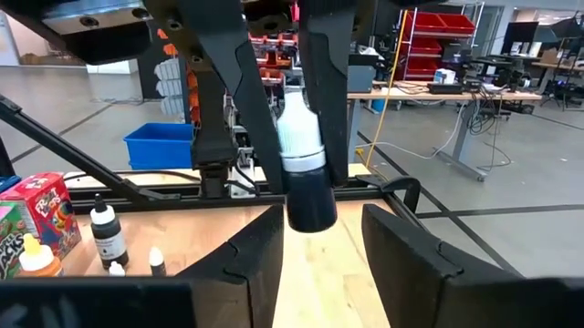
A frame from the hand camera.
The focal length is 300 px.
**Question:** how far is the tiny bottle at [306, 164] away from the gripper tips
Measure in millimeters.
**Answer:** 22 millimeters

